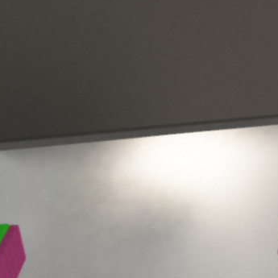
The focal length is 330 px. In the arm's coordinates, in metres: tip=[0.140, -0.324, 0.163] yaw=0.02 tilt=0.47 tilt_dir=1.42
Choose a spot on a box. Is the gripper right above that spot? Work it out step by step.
Box: at (138, 37)
Going straight down, the gripper lands at: (135, 190)
Error right in the picture: about -0.002 m
Error up in the picture: about 0.050 m
Picture right, in the arm's axes = (cos(yaw), sin(yaw)) = (cos(0.02), sin(0.02)) = (1.000, 0.020)
Picture up, in the arm's axes = (-sin(yaw), cos(yaw)) = (-0.020, 1.000)
Move = error right * picture right + error up * picture up = -0.002 * (1.000, 0.020) + 0.050 * (-0.020, 1.000) = (-0.003, 0.050) m
Goal = tip + move = (0.140, -0.324) + (-0.003, 0.050) = (0.137, -0.274) m
Length of the move = sqrt((-0.003)^2 + 0.050^2) = 0.050 m
Lined up (within 0.02 m)? 0.050 >= 0.02, so no
